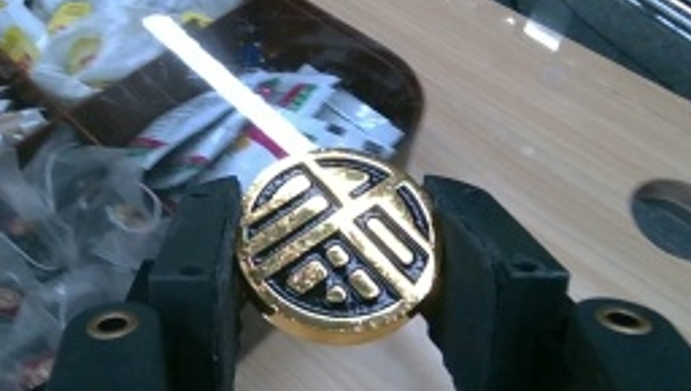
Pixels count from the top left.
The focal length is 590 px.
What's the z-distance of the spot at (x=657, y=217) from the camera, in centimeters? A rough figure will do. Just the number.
32
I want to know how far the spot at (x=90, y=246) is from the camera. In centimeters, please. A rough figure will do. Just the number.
22
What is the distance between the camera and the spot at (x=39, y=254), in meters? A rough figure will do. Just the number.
0.22
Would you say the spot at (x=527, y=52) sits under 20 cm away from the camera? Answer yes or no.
No.
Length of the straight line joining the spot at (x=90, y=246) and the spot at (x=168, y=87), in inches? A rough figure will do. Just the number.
4
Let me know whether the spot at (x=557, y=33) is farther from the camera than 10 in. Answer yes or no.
Yes.
